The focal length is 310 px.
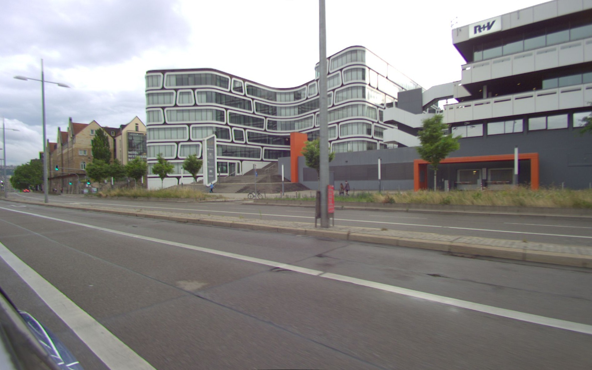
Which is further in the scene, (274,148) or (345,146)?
(274,148)

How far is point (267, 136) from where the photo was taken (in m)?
75.9

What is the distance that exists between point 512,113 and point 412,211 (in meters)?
22.1

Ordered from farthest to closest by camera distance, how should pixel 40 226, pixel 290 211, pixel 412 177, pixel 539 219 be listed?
pixel 412 177 > pixel 290 211 > pixel 539 219 > pixel 40 226

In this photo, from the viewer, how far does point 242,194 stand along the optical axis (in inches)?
1669

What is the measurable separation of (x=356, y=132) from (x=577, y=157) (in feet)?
118

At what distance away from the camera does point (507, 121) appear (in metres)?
33.3

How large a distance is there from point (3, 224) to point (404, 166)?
38.6m

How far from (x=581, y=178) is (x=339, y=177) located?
1056 inches

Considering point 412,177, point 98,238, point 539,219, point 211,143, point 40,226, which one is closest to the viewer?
point 98,238

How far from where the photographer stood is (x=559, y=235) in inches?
355

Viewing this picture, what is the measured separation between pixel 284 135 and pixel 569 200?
65.7 m

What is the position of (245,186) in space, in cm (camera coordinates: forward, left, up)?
(4892, 729, -32)

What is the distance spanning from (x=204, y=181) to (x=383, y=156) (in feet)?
98.1

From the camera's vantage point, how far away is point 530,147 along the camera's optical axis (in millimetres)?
31841

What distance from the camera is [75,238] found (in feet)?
30.6

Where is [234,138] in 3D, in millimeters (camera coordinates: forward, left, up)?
(67397, 12435, 9716)

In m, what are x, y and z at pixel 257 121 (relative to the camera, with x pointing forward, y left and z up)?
(76.44, 8.36, 15.04)

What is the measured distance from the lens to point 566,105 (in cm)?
2889

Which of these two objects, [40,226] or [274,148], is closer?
[40,226]

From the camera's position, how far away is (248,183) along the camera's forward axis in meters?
50.8

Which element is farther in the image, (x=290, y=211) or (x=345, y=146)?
(x=345, y=146)

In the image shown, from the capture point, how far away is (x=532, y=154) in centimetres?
2851
